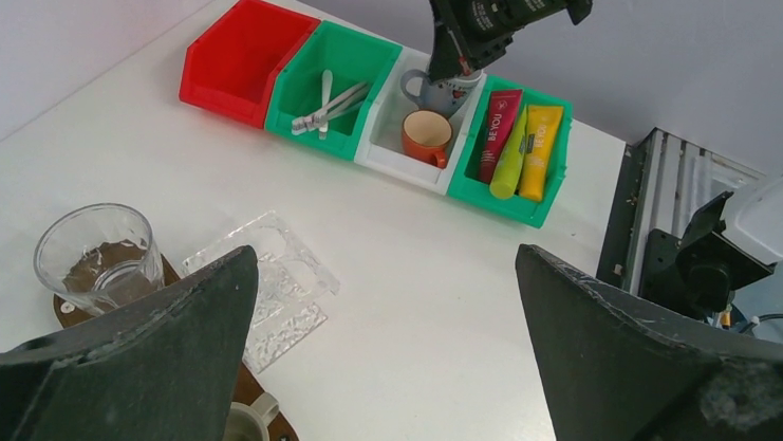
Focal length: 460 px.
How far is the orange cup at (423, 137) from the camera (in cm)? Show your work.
Actual size ≈ 6.0 cm
Opposite edges: (402, 134), (450, 142)
Size in the image = sqrt((450 - 402)^2 + (142 - 134)^2) = 49 px
Depth = focal length * actual size / size in the image = 460 * 6.0 / 49 = 56.3 cm
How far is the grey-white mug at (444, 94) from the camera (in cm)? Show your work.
Actual size ≈ 8.3 cm
Opposite edges: (403, 93), (468, 95)
Size in the image = sqrt((468 - 403)^2 + (95 - 93)^2) = 65 px
Depth = focal length * actual size / size in the image = 460 * 8.3 / 65 = 58.7 cm
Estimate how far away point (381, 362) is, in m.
0.450
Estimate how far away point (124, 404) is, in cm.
7.4
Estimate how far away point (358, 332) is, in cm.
46.5
